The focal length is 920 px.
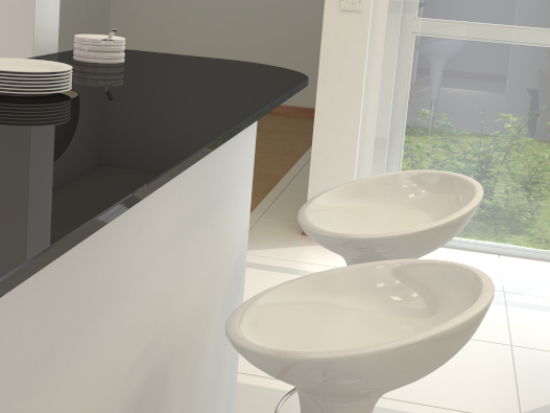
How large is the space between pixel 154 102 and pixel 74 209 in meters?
0.83

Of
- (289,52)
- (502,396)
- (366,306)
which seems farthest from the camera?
(289,52)

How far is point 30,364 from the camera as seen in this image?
1.18 metres

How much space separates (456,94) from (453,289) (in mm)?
3615

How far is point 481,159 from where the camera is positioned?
5.19m

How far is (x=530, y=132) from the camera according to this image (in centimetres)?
510

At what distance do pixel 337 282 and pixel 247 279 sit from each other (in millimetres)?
2749

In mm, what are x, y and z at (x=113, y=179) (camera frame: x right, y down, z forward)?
(-213, -36, 1211)

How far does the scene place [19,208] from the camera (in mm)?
1043

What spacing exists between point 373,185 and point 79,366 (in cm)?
129

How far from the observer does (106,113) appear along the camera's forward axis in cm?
169

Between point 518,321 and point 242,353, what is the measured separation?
9.93 ft

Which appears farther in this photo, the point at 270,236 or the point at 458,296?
the point at 270,236

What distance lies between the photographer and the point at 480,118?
202 inches

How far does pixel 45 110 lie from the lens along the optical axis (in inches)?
65.8

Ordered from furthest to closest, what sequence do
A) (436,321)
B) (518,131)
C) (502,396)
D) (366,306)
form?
(518,131) > (502,396) > (366,306) > (436,321)

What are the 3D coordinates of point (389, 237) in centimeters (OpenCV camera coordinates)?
(26, 7, 209)

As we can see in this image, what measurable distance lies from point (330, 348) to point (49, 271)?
0.55 metres

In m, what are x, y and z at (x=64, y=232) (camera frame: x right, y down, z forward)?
(-0.22, 0.03, 0.97)

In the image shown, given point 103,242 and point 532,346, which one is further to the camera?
point 532,346

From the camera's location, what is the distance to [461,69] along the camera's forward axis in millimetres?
5092

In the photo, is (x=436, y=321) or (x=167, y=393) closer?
(x=436, y=321)

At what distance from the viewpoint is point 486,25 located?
5.01 metres
